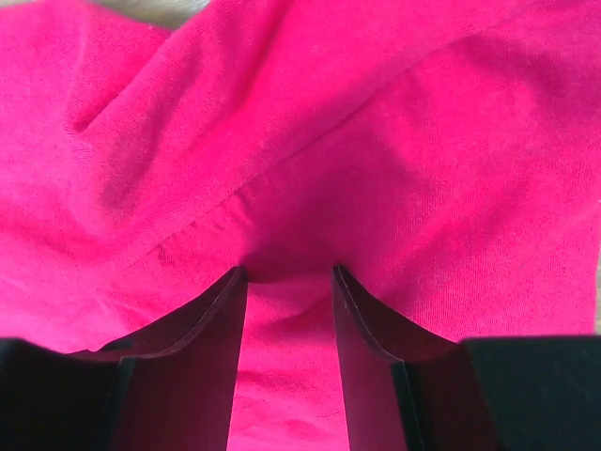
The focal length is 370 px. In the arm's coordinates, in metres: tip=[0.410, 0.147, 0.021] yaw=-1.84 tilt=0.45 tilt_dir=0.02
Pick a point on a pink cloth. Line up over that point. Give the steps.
Pink cloth: at (408, 141)
Spot straight below the gripper: (288, 274)
Error right in the image ≈ 0.042 m
Error up in the image ≈ 0.054 m
Image right, in the arm's axes = (cos(yaw), sin(yaw)) = (cos(-1.84), sin(-1.84)) = (-0.266, -0.964)
Image up, in the arm's axes = (-sin(yaw), cos(yaw)) = (0.964, -0.266)
Move = error right · image right + error up · image up = 0.042 · (-0.266, -0.964) + 0.054 · (0.964, -0.266) = (0.041, -0.055) m
Goal = tip + move = (0.410, 0.147) + (0.041, -0.055) = (0.451, 0.092) m
Length of the move = √(0.041² + (-0.055)²) = 0.069 m
Lined up before moving (within 0.02 m)? 0.069 ≥ 0.02, so no
